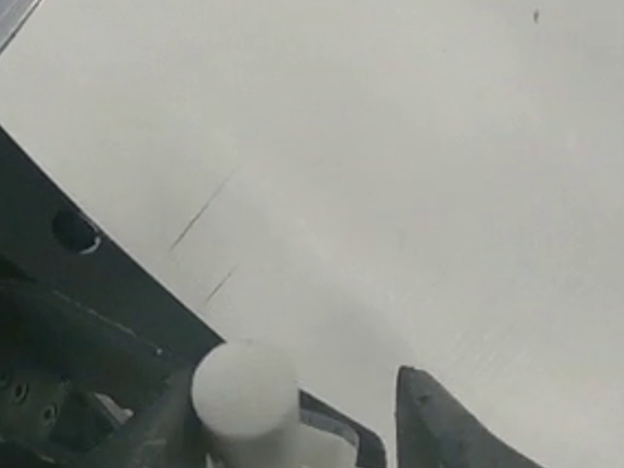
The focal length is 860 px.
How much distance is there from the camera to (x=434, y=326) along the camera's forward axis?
1.432ft

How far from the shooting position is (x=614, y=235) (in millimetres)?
418

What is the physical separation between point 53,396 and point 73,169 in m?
0.394

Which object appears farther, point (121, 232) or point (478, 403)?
point (121, 232)

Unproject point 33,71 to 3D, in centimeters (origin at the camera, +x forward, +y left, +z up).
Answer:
(58.5, 18.9, 11.0)

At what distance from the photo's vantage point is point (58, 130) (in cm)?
56.2

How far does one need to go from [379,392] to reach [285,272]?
3.42 inches

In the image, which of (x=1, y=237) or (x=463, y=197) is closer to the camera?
(x=1, y=237)

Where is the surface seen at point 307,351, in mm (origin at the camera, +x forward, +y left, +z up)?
(457, 2, -63)

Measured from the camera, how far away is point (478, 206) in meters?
0.446

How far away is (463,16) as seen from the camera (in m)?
0.479

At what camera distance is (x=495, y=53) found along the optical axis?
0.466m

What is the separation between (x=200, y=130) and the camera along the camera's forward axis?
0.521 m

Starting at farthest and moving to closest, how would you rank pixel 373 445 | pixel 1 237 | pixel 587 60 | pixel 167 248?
pixel 167 248 → pixel 587 60 → pixel 373 445 → pixel 1 237

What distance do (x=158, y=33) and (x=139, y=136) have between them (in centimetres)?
7.0

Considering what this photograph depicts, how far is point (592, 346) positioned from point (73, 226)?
0.313 metres

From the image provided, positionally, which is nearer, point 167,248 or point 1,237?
point 1,237

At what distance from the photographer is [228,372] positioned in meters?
0.128

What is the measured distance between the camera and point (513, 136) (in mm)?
449

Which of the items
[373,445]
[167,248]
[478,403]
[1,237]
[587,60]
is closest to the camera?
[1,237]

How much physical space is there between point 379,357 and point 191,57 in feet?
0.744

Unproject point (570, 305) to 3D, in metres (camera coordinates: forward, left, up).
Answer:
(0.416, -0.126, -0.035)

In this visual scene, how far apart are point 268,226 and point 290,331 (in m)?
0.063
